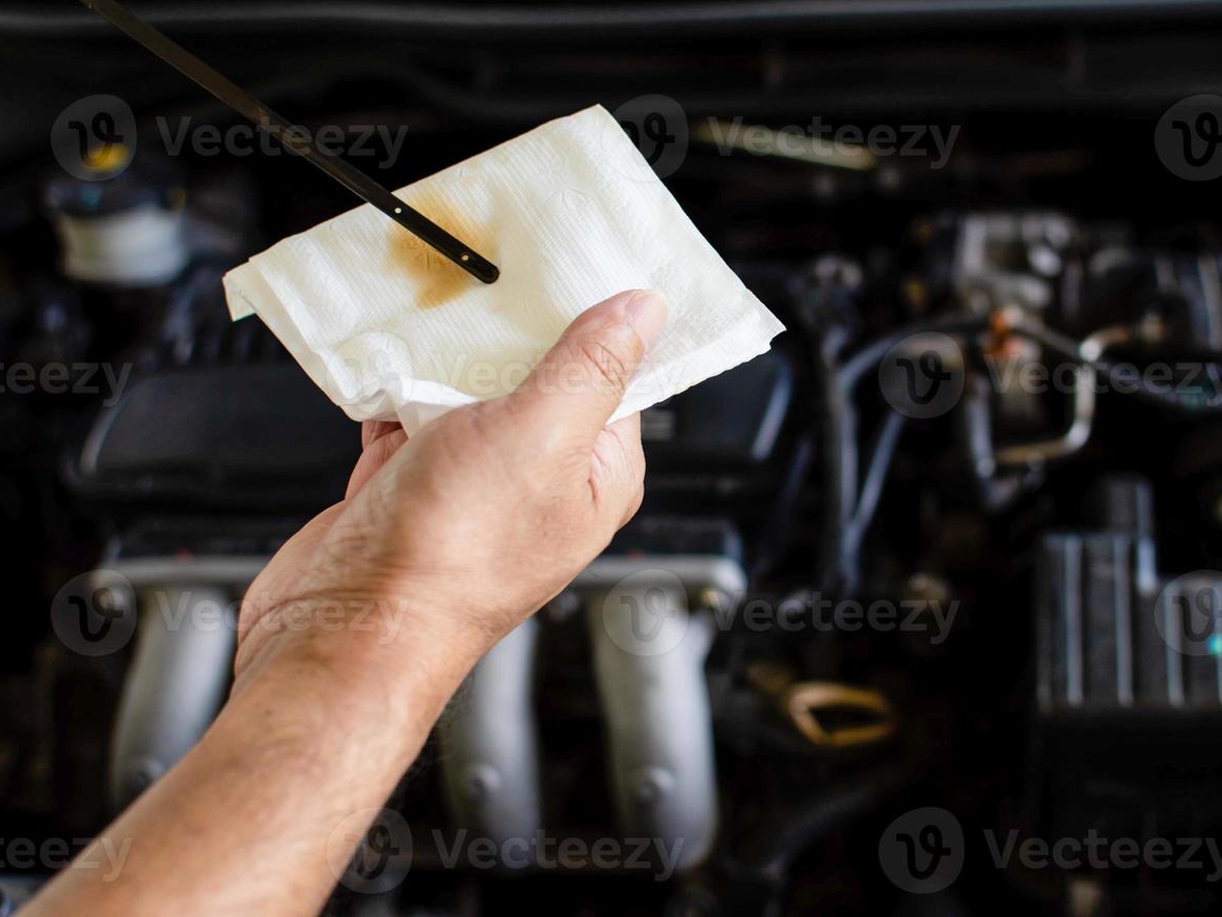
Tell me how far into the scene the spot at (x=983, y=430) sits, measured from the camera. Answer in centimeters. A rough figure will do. 113 centimeters.
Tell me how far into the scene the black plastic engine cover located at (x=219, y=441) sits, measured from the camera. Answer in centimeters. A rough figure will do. 111 centimeters.
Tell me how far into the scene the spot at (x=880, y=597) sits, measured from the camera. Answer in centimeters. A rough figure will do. 114 centimeters.
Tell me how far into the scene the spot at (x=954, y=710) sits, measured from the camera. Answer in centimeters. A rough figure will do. 115 centimeters.
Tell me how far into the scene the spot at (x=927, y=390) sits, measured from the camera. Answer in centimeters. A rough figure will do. 116 centimeters.
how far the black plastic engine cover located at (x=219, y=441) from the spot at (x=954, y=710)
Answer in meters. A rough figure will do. 0.46 meters.
